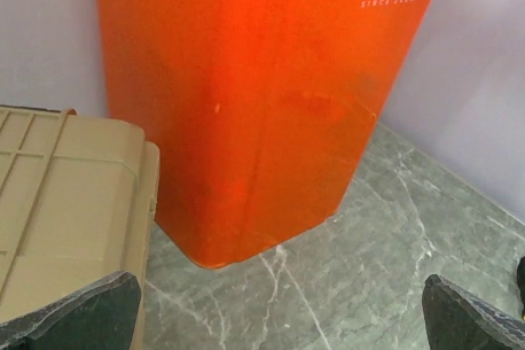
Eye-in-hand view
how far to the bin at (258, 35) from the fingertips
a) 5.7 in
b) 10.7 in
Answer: b
